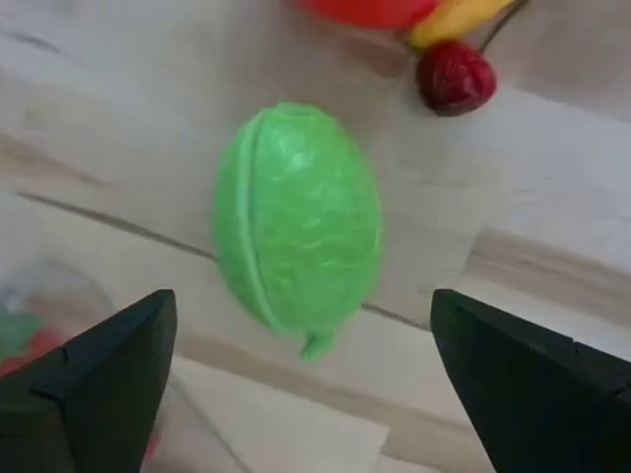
<question>In your own frame, how far and which ways do you need to move to touch the round green pebbled plastic fruit at 296,210?
a. left: 0.5 cm, then down: 2.2 cm, then forward: 0.9 cm b. left: 0.5 cm, then up: 2.2 cm, then forward: 0.9 cm</question>
<answer>b.</answer>
<question>Looking at this wrist-camera photo, should the end effector go up or down to be pointed right at the red fruit at 456,78?
a. down b. up</question>
<answer>b.</answer>
<question>How much does the wrist need to advance for the fingertips to be even with the red fruit at 456,78?
a. 5.5 cm b. 13.8 cm c. 8.7 cm d. 3.5 cm</question>
<answer>d.</answer>
<question>State whether the red fruit at 456,78 appears left or right of the gripper.
a. right b. left</question>
<answer>a.</answer>
